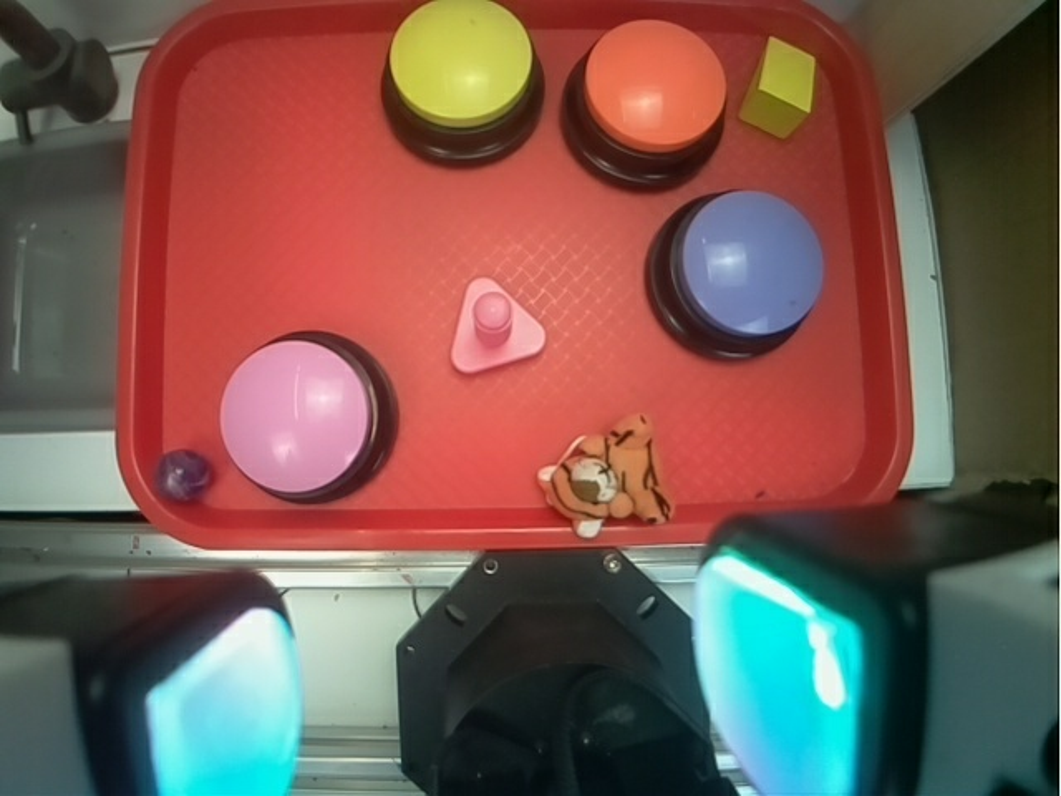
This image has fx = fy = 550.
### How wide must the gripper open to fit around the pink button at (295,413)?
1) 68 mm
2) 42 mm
1

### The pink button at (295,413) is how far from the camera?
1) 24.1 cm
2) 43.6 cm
1

